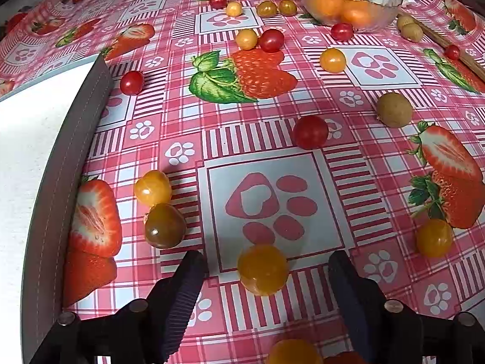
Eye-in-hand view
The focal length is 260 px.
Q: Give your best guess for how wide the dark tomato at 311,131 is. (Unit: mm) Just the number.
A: 21
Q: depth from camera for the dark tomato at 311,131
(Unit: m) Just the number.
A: 0.144
